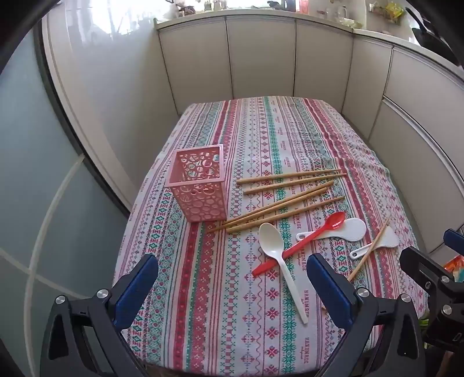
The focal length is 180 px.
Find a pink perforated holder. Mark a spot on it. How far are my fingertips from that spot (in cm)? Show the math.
Where the fingertips would meet: at (232, 250), depth: about 13.1 cm
Pink perforated holder: at (200, 185), depth: about 22.8 cm
Ahead = object depth - fingertip depth = 22.8 - 13.1 = 9.7 cm
Right of the fingertips: about -4.2 cm
Down from the fingertips: about -5.8 cm
Distance = sqrt(ahead^2 + right^2 + down^2) = sqrt(9.7^2 + (-4.2)^2 + (-5.8)^2) = 12.1 cm
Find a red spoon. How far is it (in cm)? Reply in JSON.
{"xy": [307, 240], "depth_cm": 26.2}
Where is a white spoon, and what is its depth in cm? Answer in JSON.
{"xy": [271, 240], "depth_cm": 26.3}
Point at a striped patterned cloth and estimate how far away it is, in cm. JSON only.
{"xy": [261, 139], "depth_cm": 44.8}
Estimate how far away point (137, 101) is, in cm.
62.4
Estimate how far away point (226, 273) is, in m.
0.249
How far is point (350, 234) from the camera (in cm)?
26.2
